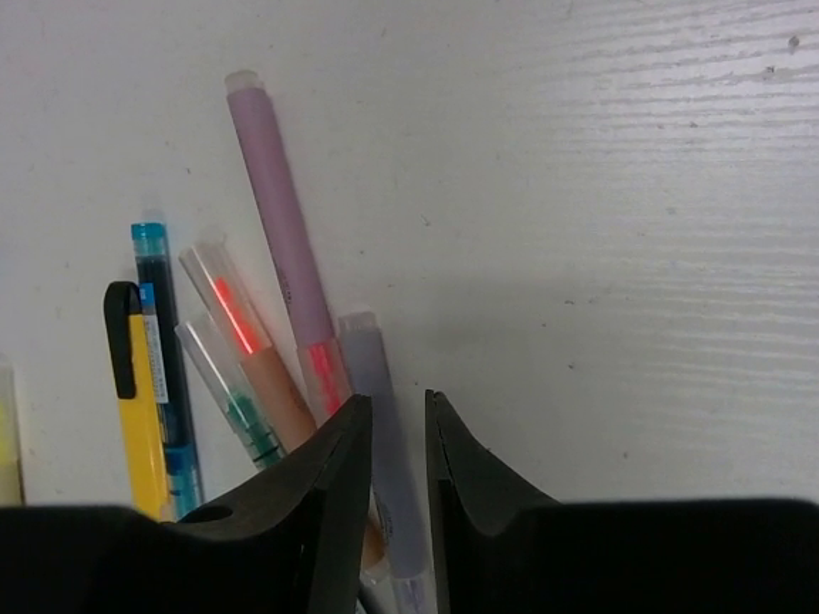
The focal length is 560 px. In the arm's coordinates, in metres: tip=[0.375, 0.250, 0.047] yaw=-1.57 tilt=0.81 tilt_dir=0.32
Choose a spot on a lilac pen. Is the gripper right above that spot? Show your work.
Lilac pen: pixel (368, 364)
Spot straight below the gripper: (419, 391)
Error right in the picture ≈ -0.015 m
Error up in the picture ≈ 0.007 m
Picture right, in the arm's axes = (cos(yaw), sin(yaw)) = (cos(-1.57), sin(-1.57)) = (0.001, -1.000)
Picture up, in the arm's axes = (-sin(yaw), cos(yaw)) = (1.000, 0.001)
Move = error right · picture right + error up · picture up = -0.015 · (0.001, -1.000) + 0.007 · (1.000, 0.001) = (0.007, 0.015) m
Target = tip + move = (0.375, 0.250) + (0.007, 0.015) = (0.382, 0.265) m
Length of the move = √(0.007² + 0.015²) = 0.017 m
Lined up (within 0.02 m)? 0.017 < 0.02, so yes
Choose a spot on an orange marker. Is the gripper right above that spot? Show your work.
Orange marker: pixel (250, 343)
Spot straight below the gripper: (419, 391)
Error right in the picture ≈ -0.054 m
Error up in the picture ≈ 0.013 m
Picture right, in the arm's axes = (cos(yaw), sin(yaw)) = (cos(-1.57), sin(-1.57)) = (0.001, -1.000)
Picture up, in the arm's axes = (-sin(yaw), cos(yaw)) = (1.000, 0.001)
Move = error right · picture right + error up · picture up = -0.054 · (0.001, -1.000) + 0.013 · (1.000, 0.001) = (0.013, 0.054) m
Target = tip + move = (0.375, 0.250) + (0.013, 0.054) = (0.388, 0.304) m
Length of the move = √(0.013² + 0.054²) = 0.056 m
Lined up (within 0.02 m)? 0.056 ≥ 0.02, so no
